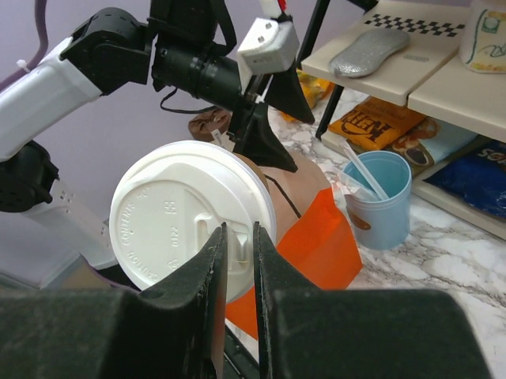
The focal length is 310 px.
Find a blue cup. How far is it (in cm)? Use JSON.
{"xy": [380, 223], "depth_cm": 49.6}
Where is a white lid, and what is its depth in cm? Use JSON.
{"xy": [190, 185], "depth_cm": 14.2}
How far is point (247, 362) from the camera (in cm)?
53.9
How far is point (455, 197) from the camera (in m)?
0.549
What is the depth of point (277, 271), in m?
0.089
